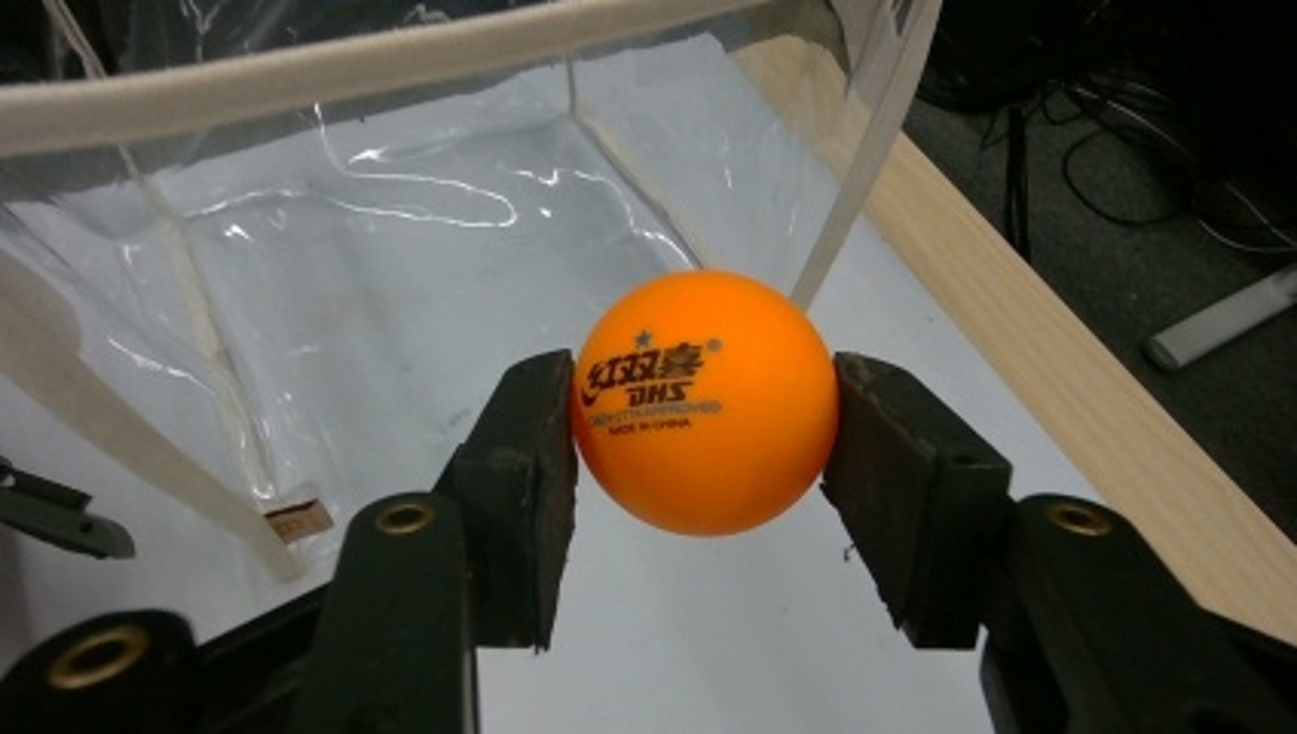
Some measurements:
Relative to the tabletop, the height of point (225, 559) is zero millimetres.
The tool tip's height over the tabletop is one hundred ninety-one millimetres.
